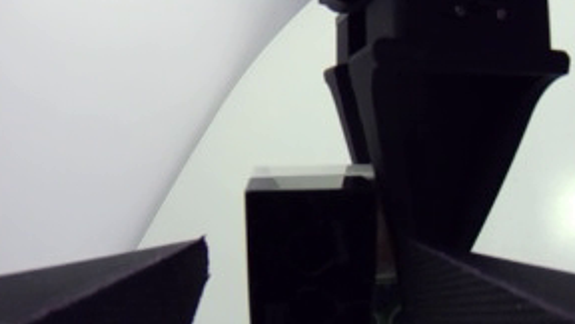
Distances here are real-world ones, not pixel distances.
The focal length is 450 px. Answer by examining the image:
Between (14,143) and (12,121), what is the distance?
0.034 metres

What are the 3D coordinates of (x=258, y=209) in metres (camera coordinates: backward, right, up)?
(-0.103, -0.007, -0.011)

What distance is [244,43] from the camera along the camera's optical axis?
93.7cm

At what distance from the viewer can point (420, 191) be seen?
0.368 ft

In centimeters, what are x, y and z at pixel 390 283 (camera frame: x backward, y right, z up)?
(-11.8, 2.8, -3.3)

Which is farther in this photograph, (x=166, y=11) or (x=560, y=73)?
(x=166, y=11)

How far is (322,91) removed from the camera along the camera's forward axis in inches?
25.12

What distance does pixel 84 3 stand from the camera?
27.70 inches

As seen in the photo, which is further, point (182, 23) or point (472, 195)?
point (182, 23)

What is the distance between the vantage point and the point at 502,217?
1.076 feet

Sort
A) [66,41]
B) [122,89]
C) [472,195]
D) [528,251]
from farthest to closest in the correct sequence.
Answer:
[122,89]
[66,41]
[528,251]
[472,195]

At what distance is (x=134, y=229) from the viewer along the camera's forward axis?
75.0cm

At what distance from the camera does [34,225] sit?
63.3 cm

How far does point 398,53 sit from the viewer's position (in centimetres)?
8.8

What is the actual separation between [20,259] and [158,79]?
0.402 meters

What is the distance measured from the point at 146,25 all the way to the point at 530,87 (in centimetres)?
79.3

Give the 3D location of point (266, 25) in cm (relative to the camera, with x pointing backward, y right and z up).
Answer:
(-98.3, -4.8, 30.5)

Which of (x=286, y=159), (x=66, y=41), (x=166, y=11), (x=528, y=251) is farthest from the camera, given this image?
(x=166, y=11)

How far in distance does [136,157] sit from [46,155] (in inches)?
6.42

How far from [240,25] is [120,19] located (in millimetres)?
275

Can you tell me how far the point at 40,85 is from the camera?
650 millimetres

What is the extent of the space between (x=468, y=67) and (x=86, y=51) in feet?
2.447

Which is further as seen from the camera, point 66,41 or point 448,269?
point 66,41
